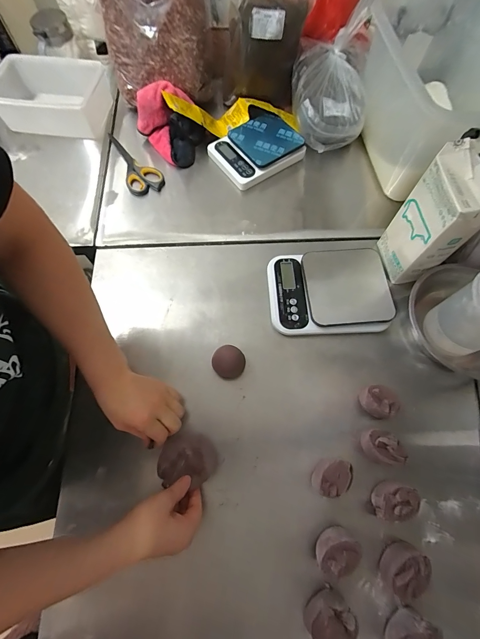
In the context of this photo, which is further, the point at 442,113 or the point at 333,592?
the point at 442,113

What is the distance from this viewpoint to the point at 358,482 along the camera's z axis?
0.43m

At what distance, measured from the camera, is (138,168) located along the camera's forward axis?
624 millimetres

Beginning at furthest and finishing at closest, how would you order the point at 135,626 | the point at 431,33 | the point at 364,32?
1. the point at 364,32
2. the point at 431,33
3. the point at 135,626

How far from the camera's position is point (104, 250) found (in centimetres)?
56.6

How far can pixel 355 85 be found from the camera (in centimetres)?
62.4

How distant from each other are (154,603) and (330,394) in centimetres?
36.3

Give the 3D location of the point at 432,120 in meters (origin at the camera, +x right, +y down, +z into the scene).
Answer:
(0.288, -0.297, 0.449)

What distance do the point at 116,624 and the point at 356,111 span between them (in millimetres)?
913

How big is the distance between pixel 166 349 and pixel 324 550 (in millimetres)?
348

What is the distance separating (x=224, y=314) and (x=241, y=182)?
0.931ft

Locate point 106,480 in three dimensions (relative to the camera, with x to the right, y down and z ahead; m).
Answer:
(-0.202, 0.244, 0.453)

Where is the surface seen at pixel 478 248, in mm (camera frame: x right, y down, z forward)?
(384, -114, 484)

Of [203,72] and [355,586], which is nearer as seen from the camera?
[355,586]

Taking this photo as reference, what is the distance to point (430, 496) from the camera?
1.367 ft

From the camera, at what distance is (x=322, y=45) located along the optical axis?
61.9 centimetres

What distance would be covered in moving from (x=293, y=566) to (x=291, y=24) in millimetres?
906

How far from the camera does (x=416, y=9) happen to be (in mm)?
548

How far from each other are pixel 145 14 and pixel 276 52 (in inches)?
10.40

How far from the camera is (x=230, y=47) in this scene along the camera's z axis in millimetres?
627

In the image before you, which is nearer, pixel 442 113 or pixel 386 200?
pixel 442 113

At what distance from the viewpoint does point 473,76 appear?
1.935ft

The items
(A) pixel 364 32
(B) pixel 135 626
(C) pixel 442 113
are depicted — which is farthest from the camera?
(A) pixel 364 32
